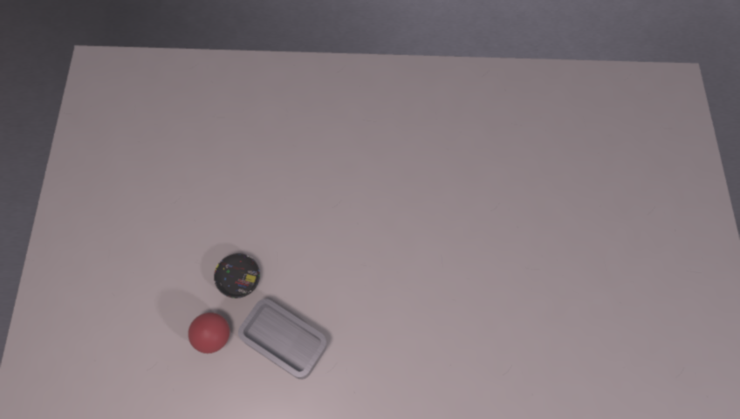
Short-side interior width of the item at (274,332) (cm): 6.3
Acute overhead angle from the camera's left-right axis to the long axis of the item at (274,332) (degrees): 32
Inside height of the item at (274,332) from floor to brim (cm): 3.0
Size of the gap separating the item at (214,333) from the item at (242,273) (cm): 3.5
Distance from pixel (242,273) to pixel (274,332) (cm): 12.2
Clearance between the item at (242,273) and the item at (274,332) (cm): 2.5
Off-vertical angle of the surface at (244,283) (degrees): 90
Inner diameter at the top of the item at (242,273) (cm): 7.5
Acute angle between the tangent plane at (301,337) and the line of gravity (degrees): 90
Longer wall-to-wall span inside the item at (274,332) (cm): 12.0
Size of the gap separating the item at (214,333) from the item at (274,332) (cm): 1.5
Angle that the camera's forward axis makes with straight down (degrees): 22
